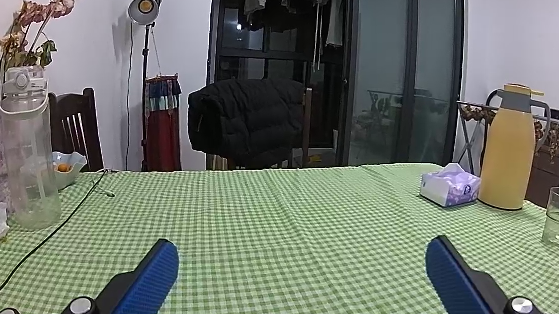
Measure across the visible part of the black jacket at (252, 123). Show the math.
Actual span ≈ 51.0 cm
Edges: (188, 123), (302, 123)
Span in the image = 302 − 188 = 114 px
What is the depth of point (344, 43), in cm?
235.9
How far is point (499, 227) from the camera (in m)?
0.55
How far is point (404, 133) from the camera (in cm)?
267.2
